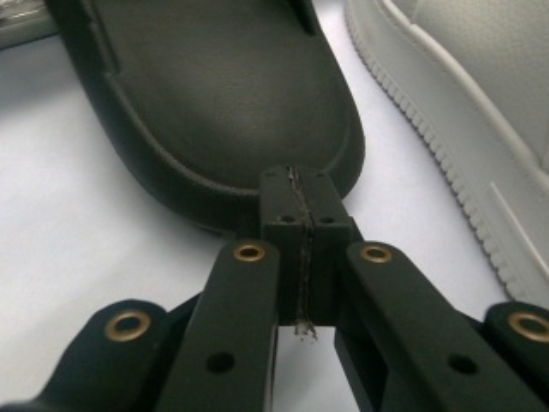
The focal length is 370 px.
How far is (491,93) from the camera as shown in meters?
0.125

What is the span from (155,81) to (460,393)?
0.113 metres

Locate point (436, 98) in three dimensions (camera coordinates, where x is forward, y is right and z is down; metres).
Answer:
(0.148, 0.064, -0.042)

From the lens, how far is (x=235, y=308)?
0.061m

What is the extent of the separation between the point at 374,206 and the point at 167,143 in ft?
0.264

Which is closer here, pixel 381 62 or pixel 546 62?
pixel 546 62

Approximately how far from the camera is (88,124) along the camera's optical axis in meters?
0.145

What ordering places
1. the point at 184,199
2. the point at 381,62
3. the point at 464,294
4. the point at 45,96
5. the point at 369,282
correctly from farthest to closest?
1. the point at 381,62
2. the point at 45,96
3. the point at 464,294
4. the point at 184,199
5. the point at 369,282

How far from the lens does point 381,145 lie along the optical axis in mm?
160

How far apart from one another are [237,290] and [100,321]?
0.075ft

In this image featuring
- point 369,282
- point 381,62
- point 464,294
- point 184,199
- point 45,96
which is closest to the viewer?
point 369,282

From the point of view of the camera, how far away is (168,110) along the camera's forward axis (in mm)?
111

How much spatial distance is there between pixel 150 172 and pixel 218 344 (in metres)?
0.060

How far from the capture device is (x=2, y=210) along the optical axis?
4.73 inches

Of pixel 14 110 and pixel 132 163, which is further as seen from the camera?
pixel 14 110

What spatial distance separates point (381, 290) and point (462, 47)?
112mm

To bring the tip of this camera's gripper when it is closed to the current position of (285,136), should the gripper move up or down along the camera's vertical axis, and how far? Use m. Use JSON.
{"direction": "up", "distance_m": 0.025}

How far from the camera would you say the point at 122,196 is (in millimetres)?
129

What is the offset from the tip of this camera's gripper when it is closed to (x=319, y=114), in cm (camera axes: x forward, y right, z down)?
(2.1, 0.9, -3.5)

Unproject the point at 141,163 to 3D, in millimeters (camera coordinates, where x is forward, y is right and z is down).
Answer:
(100, -36, -11)

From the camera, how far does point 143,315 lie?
0.062 meters

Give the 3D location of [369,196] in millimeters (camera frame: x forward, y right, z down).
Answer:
(144, 37, -4)

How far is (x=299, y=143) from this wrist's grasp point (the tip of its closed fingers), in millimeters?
24

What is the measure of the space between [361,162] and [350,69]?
7.6 cm

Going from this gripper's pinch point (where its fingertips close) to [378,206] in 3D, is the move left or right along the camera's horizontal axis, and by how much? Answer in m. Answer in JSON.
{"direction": "right", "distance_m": 0.032}

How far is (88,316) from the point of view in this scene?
10.7cm
